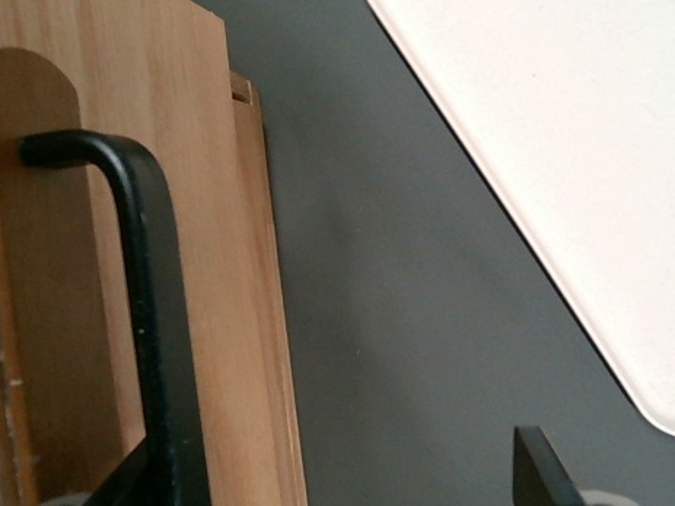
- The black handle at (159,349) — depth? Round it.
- 13 cm
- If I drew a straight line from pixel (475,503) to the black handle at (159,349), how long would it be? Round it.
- 34 cm
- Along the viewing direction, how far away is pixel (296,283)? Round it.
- 42 cm
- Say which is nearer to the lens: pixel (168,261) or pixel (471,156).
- pixel (168,261)
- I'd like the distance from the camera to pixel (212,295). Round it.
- 22 cm
